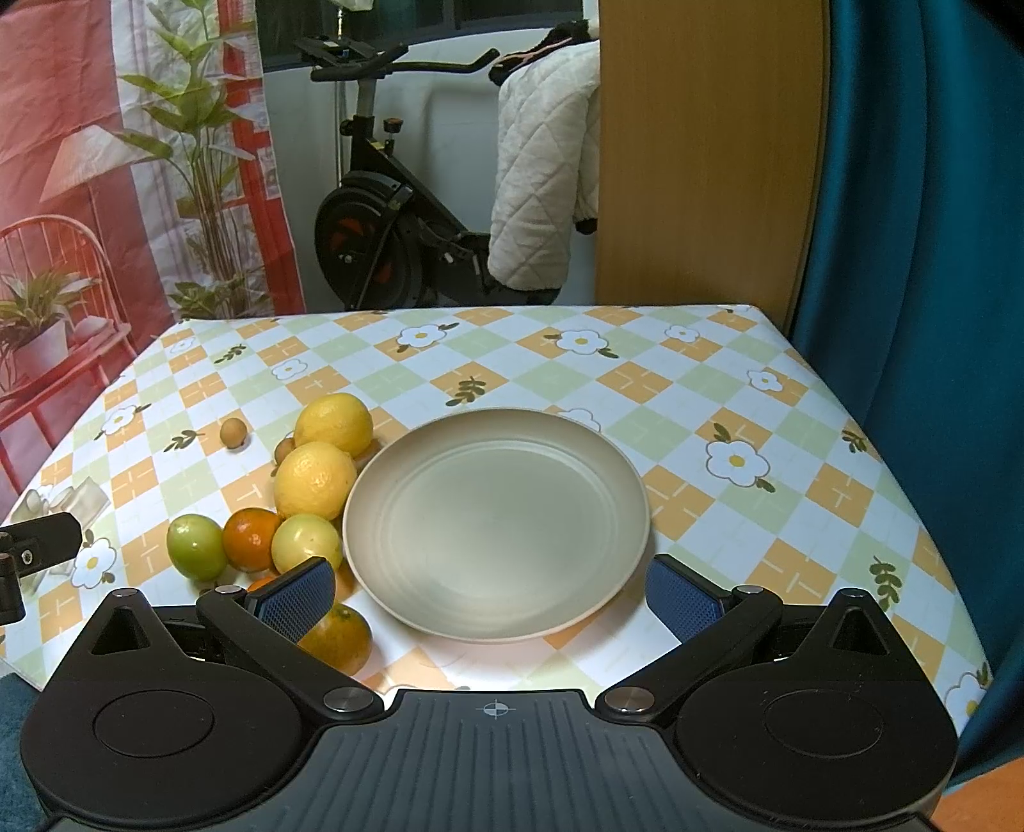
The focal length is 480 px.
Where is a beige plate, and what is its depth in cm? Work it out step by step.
Position in the image: (496, 525)
Opposite edges: (344, 548), (648, 502)
Apparent span = √((648 - 344)² + (548 - 502)²) = 307 px
True span ≈ 19.3 cm
Distance from the camera = focal length × true span / apparent span = 480 × 19.3 / 307 = 30.2 cm
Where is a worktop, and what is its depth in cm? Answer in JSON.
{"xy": [704, 383], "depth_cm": 43.3}
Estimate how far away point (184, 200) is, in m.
0.816
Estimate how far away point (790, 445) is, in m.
0.360
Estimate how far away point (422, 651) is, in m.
0.255
